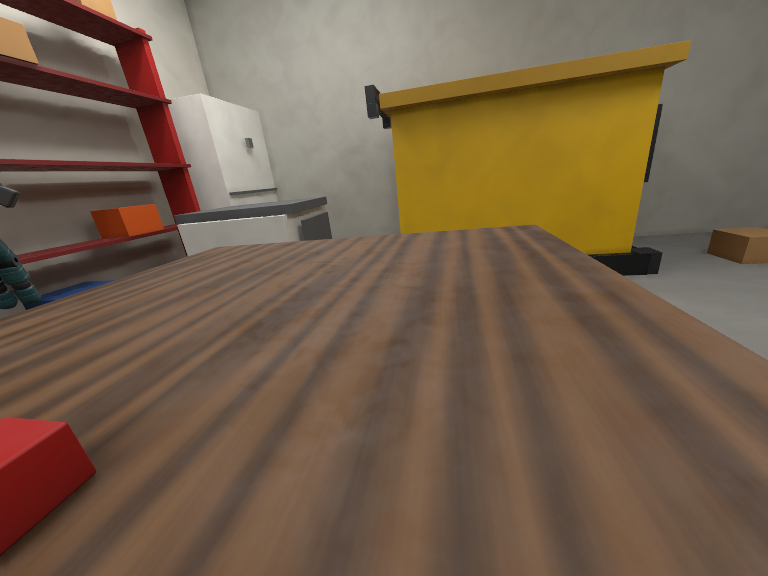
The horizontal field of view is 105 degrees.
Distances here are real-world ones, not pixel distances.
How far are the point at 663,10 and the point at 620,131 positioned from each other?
1.842m

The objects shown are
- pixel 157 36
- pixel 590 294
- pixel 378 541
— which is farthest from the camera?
pixel 157 36

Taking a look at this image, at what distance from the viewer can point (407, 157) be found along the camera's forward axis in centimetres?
246.6

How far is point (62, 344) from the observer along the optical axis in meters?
0.326

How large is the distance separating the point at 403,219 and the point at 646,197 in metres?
2.880

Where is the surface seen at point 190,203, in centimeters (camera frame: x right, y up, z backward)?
(-195.4, 85.3, -300.8)

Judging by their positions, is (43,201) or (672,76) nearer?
(43,201)

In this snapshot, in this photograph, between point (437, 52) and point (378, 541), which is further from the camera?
point (437, 52)

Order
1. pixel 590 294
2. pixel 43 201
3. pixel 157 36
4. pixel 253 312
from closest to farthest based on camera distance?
1. pixel 590 294
2. pixel 253 312
3. pixel 43 201
4. pixel 157 36

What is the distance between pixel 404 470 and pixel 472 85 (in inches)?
101.62

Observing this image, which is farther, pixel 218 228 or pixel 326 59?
pixel 326 59

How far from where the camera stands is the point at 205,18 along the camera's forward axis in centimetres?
350.5

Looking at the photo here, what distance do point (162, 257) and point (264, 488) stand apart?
3751 mm

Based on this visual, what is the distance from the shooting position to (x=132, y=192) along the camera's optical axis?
9.295ft

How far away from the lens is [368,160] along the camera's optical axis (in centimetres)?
373.8

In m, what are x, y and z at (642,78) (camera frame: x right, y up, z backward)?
(1.752, 1.420, -2.019)

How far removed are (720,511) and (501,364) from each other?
0.113m

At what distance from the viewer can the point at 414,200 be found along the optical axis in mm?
2578

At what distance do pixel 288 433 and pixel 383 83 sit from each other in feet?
13.270

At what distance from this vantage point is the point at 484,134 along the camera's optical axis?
2.306 m

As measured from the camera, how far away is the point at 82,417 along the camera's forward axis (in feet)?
0.679

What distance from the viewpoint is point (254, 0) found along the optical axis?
335.1cm

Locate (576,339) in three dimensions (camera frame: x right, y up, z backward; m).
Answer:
(0.150, -0.040, -0.233)
